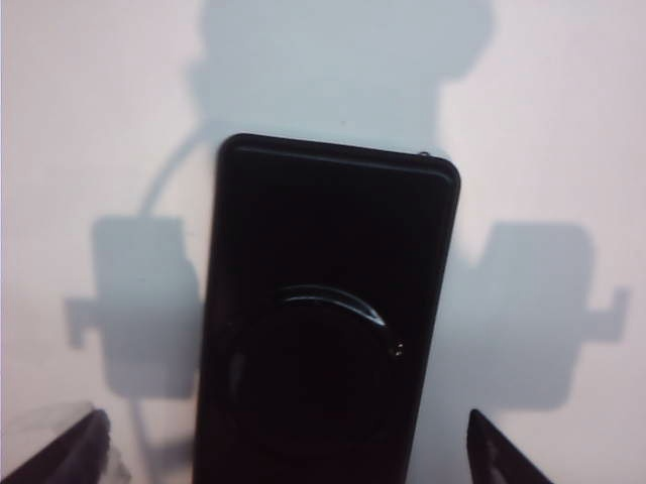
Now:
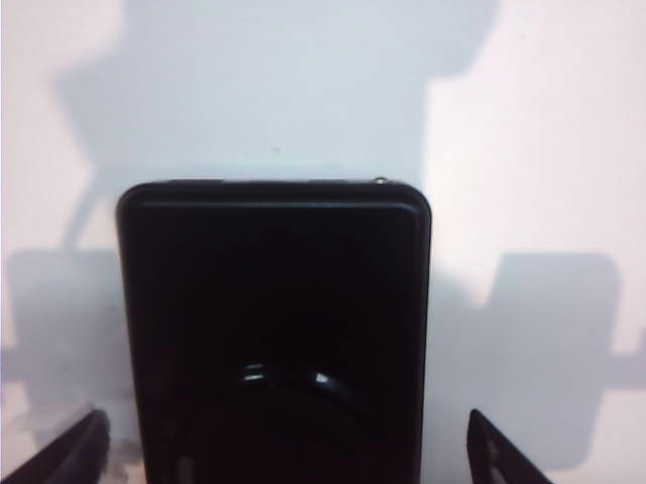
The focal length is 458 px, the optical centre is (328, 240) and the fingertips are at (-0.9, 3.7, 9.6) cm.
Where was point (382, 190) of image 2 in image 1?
[425, 160]
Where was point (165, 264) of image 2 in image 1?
[250, 199]
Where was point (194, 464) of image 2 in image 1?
[245, 359]
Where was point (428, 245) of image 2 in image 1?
[454, 208]
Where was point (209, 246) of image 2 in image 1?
[287, 188]
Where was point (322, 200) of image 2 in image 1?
[380, 162]
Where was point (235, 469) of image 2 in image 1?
[276, 369]
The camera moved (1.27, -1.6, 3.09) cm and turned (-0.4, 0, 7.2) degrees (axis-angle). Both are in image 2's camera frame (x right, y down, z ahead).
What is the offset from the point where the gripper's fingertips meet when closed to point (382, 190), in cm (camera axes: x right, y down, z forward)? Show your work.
In image 1: (425, 160)
Lens distortion: small
With the camera's turn undone = (425, 160) rotated by (0.4, 0, -7.2) degrees = (414, 145)
Disparity in y = 145 − 190 = -45 px
Pixels from centre = 145 − 240 = -95 px
Depth = (focal length × move down − pixels from centre × move ahead) ÷ disparity = (458 × (-1.6) − (-95) × 3.09) ÷ (-45) = (-732.8 − (-293.55)) ÷ (-45) = -439.25 ÷ (-45) = 9.8 cm
Right of the camera = (x − centre x) × depth ÷ focal length = (382 − 328) × 9.8 ÷ 458 = 1.2 cm
Down from the camera = (y − centre y) × depth ÷ focal length = (190 − 240) × 9.8 ÷ 458 = -1.1 cm
From the fingertips = (right, down, depth) − fingertips = (1.2, -1.1, 9.8) − (-0.9, 3.7, 9.6) = (2.1, -4.8, 0.2) cm
Between the fingers? no
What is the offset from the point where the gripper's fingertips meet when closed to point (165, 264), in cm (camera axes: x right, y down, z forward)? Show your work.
In image 1: (250, 199)
Lens distortion: small
With the camera's turn undone = (250, 199) rotated by (0.4, 0, -7.2) degrees = (245, 206)
Disparity in x = 245 − 165 = 80 px
Pixels from centre = 245 − 328 = -83 px
Depth = (focal length × move right − pixels from centre × move ahead) ÷ disparity = (458 × 1.27 − (-83) × 3.09) ÷ 80 = (581.66 − (-256.47)) ÷ 80 = 838.13 ÷ 80 = 10.5 cm
Right of the camera = (x − centre x) × depth ÷ focal length = (165 − 328) × 10.5 ÷ 458 = -3.7 cm
Down from the camera = (y − centre y) × depth ÷ focal length = (264 − 240) × 10.5 ÷ 458 = 0.6 cm
From the fingertips = (right, down, depth) − fingertips = (-3.7, 0.6, 10.5) − (-0.9, 3.7, 9.6) = (-2.8, -3.1, 0.9) cm
Between the fingers? no
